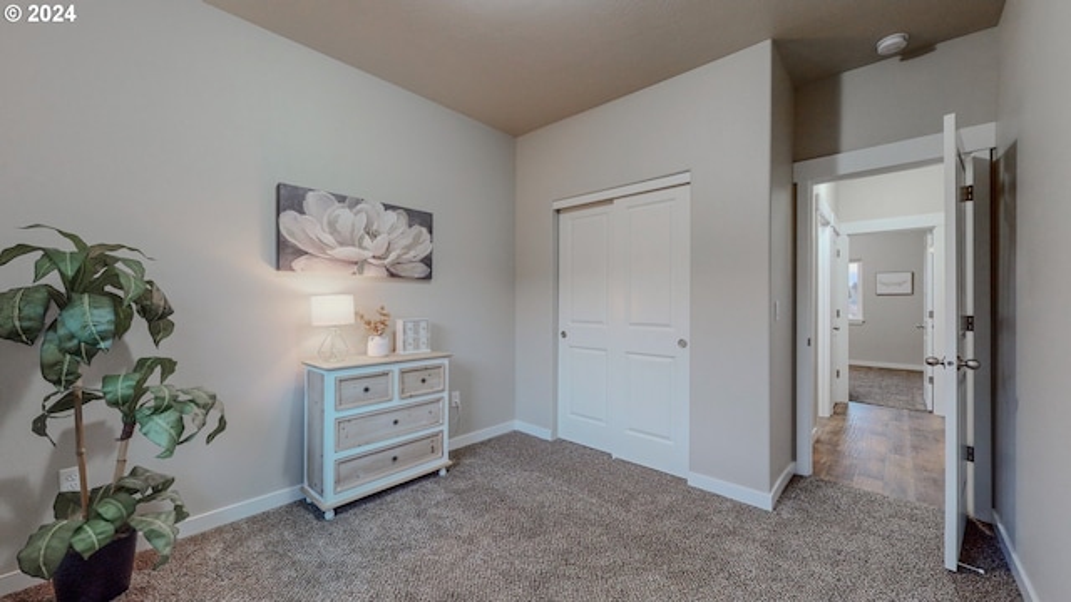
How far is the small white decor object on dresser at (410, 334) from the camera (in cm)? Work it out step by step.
Edges: (394, 335), (431, 335)
Real size ≈ 24.2 cm
Size in the image = 431 - 394 = 37 px
Focal length ≈ 430 px
Depth = focal length × real size / size in the image = 430 × 24.2 / 37 = 281.2 cm
